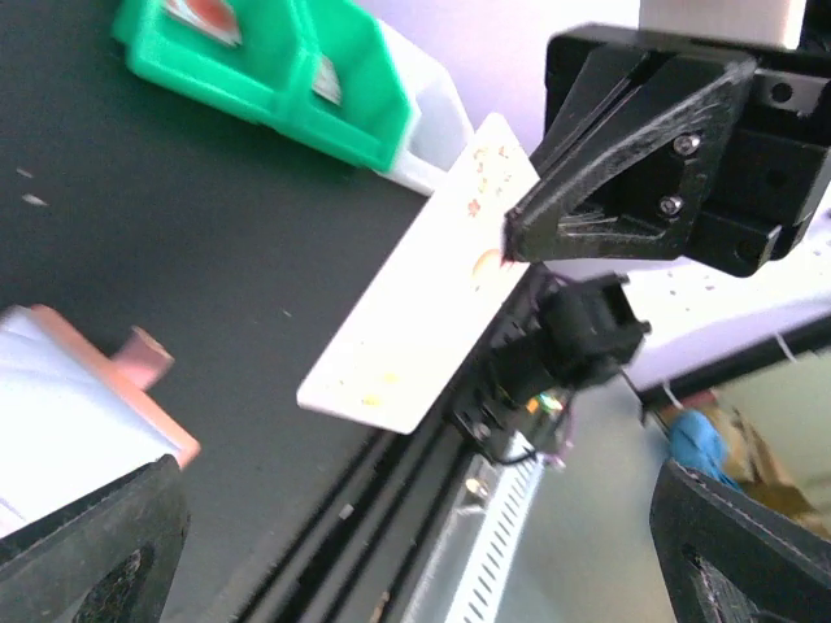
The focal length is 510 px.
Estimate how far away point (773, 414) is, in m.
2.986
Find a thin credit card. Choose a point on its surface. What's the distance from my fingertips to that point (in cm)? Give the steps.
Where the fingertips would meet: at (420, 491), depth ≈ 9.6 cm
Thin credit card: at (436, 292), depth ≈ 13.5 cm
Forward = object depth − fingertip depth = 13.5 − 9.6 = 3.9 cm
Right of the fingertips ≈ 0.5 cm
Down from the fingertips ≈ -3.9 cm
Straight-line distance = √(forward² + right² + down²) = √(3.9² + 0.5² + (-3.9)²) = 5.5 cm
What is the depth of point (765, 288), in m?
0.412
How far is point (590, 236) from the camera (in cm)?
15.6
